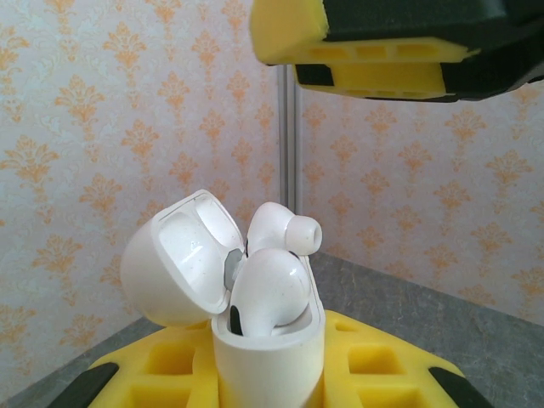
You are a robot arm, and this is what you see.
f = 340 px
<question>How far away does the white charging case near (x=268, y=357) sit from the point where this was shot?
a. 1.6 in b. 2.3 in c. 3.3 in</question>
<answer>b</answer>
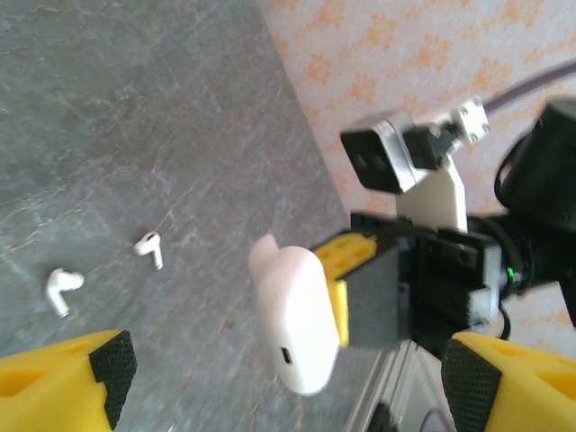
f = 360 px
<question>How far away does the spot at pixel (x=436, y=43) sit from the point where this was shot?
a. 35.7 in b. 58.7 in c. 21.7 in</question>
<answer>c</answer>
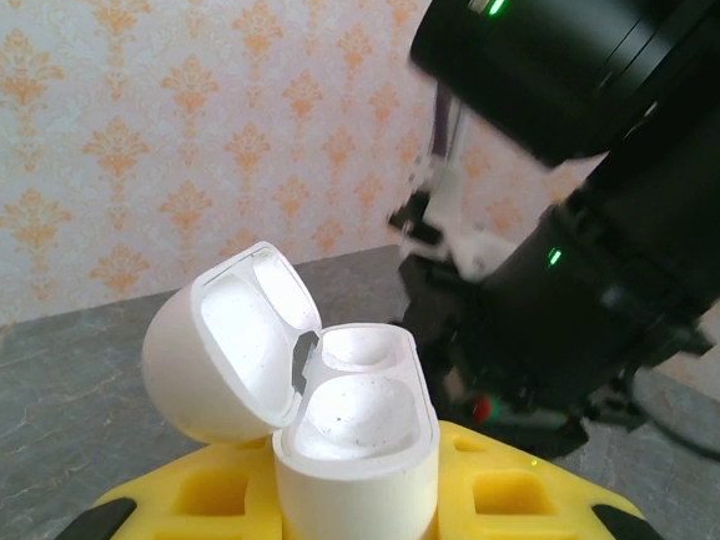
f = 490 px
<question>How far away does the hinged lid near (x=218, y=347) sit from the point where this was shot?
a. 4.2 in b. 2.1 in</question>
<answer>b</answer>
